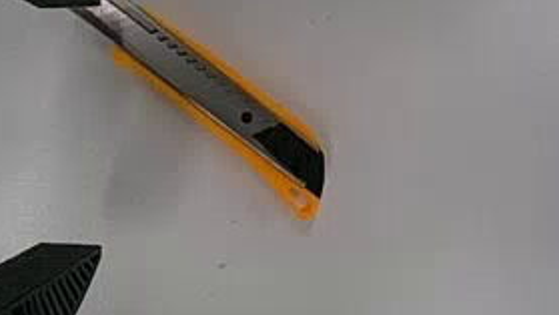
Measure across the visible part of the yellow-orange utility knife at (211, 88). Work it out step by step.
Actual span ≈ 2.8 cm
Opposite edges: (190, 114), (230, 68)
Apparent span = sqrt((230 - 190)^2 + (114 - 68)^2) = 61 px
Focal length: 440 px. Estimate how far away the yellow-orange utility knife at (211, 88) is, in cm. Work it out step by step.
Depth = focal length * actual span / apparent span = 440 * 2.8 / 61 = 20.2 cm
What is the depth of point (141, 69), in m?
0.207
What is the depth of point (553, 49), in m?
0.240
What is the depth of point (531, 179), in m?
0.242
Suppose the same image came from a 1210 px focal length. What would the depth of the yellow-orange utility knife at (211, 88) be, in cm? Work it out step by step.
Depth = focal length * actual span / apparent span = 1210 * 2.8 / 61 = 55.5 cm
